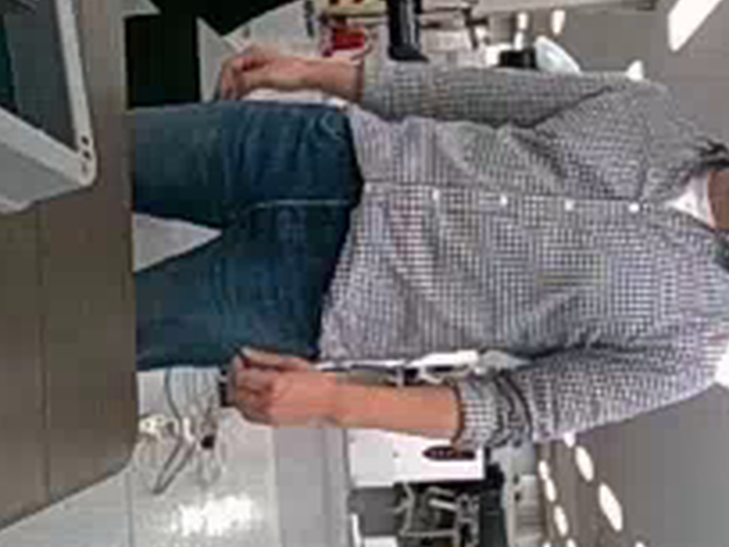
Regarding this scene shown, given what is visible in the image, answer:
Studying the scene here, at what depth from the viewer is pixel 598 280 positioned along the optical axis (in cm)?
102.7

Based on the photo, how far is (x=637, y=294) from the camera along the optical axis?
1.023m

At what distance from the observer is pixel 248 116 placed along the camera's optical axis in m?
1.142

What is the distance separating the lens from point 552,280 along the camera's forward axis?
1039 millimetres

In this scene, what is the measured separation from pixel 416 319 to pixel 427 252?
101 millimetres

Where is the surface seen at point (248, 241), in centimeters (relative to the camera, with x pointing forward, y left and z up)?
(112.9, 16.5, 4.6)

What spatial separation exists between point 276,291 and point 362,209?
0.569 ft

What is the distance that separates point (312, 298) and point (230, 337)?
0.139m

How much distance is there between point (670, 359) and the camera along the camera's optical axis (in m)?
1.039

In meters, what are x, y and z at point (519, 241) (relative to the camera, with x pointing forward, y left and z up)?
(1.040, -0.211, 0.043)

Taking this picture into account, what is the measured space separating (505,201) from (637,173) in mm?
187

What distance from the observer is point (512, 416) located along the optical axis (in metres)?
1.018

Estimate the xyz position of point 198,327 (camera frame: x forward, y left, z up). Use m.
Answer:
(1.138, 0.239, -0.079)

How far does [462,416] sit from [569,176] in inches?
14.09

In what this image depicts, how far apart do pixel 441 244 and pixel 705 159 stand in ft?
1.286

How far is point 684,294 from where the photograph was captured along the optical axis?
1.021m

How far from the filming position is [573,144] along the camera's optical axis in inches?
41.72

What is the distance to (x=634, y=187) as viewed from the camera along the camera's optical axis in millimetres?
1039
